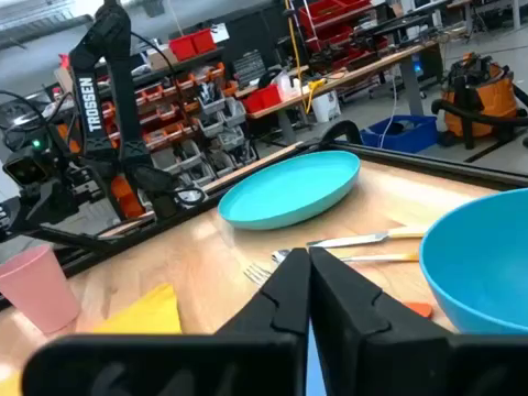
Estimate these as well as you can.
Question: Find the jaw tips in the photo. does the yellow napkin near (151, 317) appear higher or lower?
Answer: Lower.

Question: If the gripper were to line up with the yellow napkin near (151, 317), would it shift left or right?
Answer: Left.

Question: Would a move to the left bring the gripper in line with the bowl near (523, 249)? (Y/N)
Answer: N.

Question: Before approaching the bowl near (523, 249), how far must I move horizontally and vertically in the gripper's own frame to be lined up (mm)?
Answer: Right: 190mm and down: 81mm.

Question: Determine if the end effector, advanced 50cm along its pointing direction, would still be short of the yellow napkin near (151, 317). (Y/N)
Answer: N.

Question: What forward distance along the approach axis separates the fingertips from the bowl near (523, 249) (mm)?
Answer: About 155mm.

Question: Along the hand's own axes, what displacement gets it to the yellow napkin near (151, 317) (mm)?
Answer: Left: 155mm, down: 224mm and forward: 250mm.

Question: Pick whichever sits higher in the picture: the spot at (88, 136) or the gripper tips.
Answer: The spot at (88, 136).

